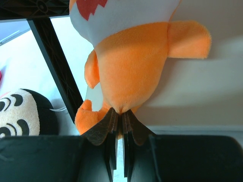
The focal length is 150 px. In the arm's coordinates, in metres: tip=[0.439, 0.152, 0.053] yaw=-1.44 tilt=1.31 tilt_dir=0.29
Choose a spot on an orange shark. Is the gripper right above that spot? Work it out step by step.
Orange shark: at (131, 53)
Where the gripper would land: (117, 109)
Offset right in the image ≈ 0.033 m
Offset up in the image ≈ 0.034 m
Image right, in the arm's axes = (cos(yaw), sin(yaw)) = (cos(-1.44), sin(-1.44)) = (0.130, -0.991)
Image up, in the arm's axes = (-sin(yaw), cos(yaw)) = (0.991, 0.130)
Move = offset right · image right + offset up · image up = 0.033 · (0.130, -0.991) + 0.034 · (0.991, 0.130) = (0.038, -0.028) m
New position = tip + move = (0.439, 0.152) + (0.038, -0.028) = (0.477, 0.124) m
Distance to move = √(0.038² + (-0.028)²) = 0.047 m
Lined up (within 0.02 m)? 0.047 ≥ 0.02, so no
